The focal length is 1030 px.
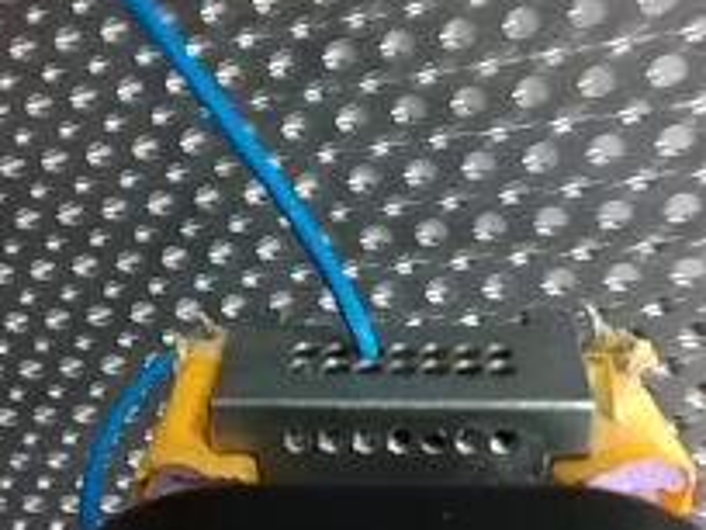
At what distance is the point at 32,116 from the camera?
38.9 centimetres

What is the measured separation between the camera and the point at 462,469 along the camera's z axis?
0.393ft

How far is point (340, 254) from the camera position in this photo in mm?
357

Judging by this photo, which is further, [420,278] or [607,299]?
[420,278]

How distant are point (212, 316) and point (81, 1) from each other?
11.8 centimetres

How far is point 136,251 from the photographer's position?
1.276ft

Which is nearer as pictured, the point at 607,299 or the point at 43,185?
the point at 607,299

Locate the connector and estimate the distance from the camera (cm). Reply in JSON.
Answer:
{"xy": [406, 361], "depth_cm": 12.3}

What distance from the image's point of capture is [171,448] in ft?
0.395

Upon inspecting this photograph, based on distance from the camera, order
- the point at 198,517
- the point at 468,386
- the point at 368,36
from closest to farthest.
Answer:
the point at 198,517, the point at 468,386, the point at 368,36

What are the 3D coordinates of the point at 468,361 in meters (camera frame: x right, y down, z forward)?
(0.014, 0.012, 0.123)

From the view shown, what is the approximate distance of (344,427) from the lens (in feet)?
0.391

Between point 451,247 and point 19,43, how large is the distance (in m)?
0.174

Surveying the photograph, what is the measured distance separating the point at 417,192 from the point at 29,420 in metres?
0.202

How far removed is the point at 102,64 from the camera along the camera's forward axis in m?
0.375

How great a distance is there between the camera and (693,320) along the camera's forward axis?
31.6 cm

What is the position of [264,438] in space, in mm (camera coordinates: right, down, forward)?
(-10, 20, 121)

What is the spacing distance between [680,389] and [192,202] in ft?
0.589
